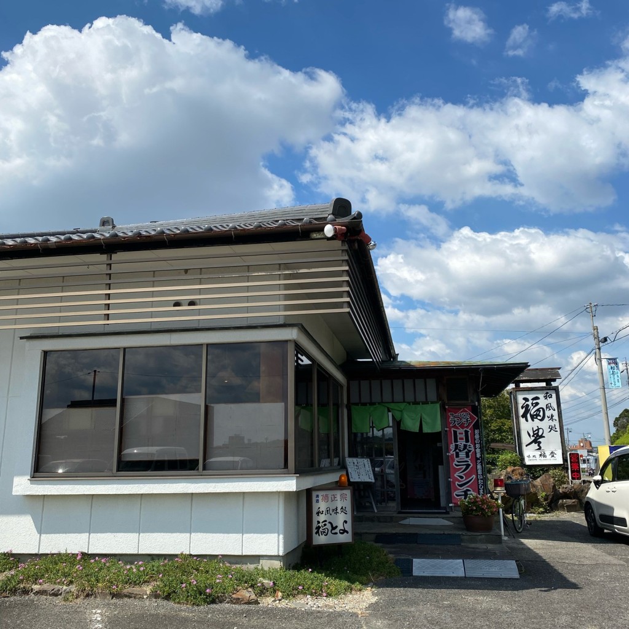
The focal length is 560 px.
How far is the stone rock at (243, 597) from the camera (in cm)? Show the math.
Opposite edges: (228, 600), (258, 600)
Real size ≈ 32.6 cm
Size in pixels = 258 − 228 = 30 px
Distance = focal length × real size ÷ size in pixels = 560 × 32.6 ÷ 30 = 608.5 cm
